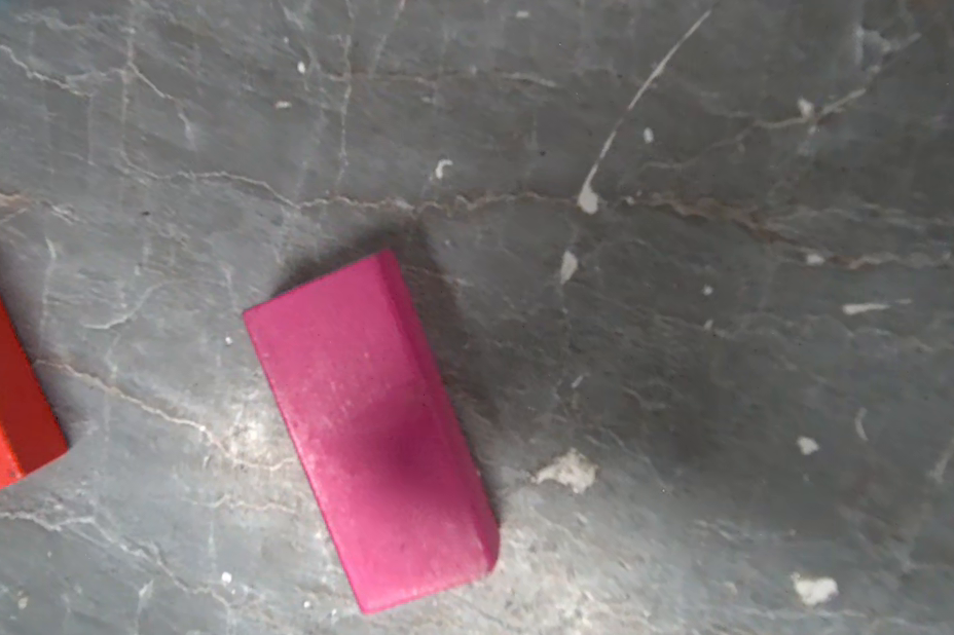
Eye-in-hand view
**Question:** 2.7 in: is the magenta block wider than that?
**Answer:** no

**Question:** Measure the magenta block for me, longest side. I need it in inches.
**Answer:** 2.4 in

